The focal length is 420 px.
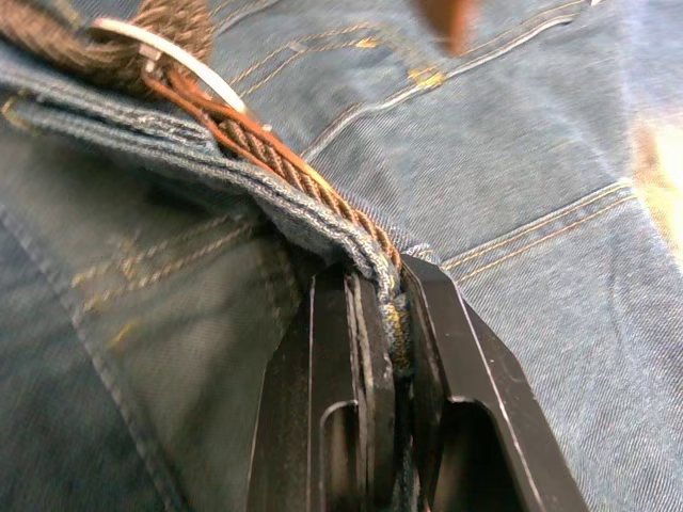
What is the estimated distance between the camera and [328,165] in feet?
0.434

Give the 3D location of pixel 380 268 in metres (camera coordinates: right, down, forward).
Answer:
(0.007, 0.003, 0.078)

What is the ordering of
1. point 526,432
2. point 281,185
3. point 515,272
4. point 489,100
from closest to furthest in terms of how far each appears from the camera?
point 526,432, point 281,185, point 515,272, point 489,100

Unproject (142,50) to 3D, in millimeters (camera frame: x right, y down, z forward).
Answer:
(-44, -44, 91)

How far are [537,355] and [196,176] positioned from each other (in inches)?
3.78

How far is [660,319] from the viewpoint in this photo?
12.3 cm

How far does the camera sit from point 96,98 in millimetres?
95

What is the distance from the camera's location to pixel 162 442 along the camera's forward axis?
0.093 meters

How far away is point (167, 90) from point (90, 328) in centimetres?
5.8

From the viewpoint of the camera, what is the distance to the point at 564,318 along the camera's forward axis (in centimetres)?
11.7

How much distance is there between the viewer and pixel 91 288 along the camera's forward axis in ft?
0.331

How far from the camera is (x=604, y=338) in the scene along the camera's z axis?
0.116 metres

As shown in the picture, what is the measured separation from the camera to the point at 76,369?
0.094 metres

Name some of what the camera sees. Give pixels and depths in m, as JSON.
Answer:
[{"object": "belt", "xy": [289, 159], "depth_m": 0.087}]

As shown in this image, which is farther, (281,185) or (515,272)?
(515,272)

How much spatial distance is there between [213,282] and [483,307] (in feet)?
0.240

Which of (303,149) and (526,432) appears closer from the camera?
(526,432)

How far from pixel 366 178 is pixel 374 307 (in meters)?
0.068
